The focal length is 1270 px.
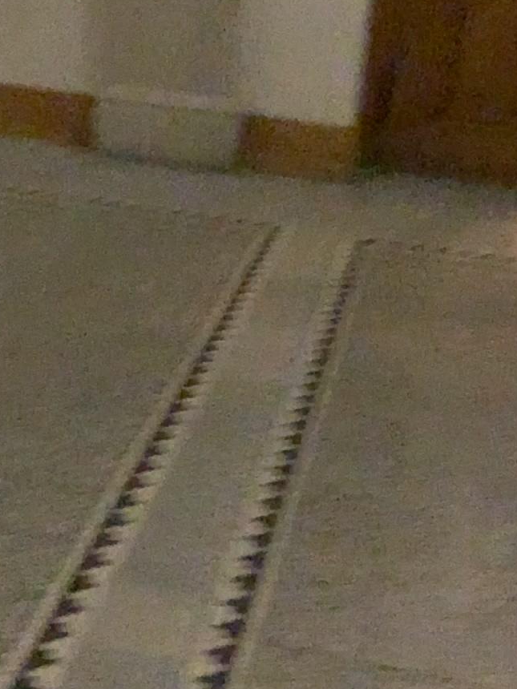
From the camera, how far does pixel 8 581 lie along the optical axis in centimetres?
246

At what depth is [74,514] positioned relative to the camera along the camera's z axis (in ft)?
8.84

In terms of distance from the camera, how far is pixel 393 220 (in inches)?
192

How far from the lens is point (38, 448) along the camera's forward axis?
116 inches

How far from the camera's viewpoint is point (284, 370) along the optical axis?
3490 mm

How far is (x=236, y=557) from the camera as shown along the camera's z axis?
2.62 metres

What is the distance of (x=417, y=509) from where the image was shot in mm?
2868

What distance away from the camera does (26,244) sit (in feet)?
13.8

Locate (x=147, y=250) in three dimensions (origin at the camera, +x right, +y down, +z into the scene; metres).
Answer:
(-0.38, -0.32, 4.28)

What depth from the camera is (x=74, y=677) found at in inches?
87.1

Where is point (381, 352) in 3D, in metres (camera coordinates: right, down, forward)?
(0.35, 0.02, 3.66)

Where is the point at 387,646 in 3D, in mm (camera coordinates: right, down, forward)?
(235, 554, 2385)
